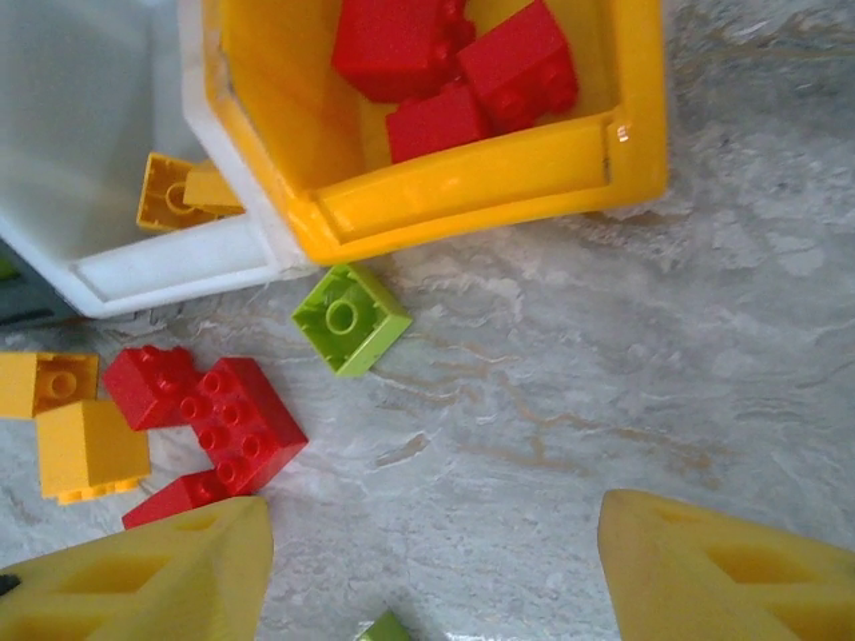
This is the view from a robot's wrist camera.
Suppose I rotate this shot 90° clockwise to make it portrait. Will the red lego seen at (x=517, y=67) sit lower or higher in the frame than the green lego seen at (x=352, y=319)?
lower

If the picture were reflected across its vertical centre line, is the green lego seen at (x=352, y=319) then to the left or right of the red lego seen at (x=517, y=67)?
right

Rotate this image 180 degrees: would the green lego seen at (x=352, y=319) then appear higher than the red lego seen at (x=517, y=67)?
yes

For someone standing behind the camera and looking the same way, is the white container seen at (x=90, y=67) to their right or left?
left

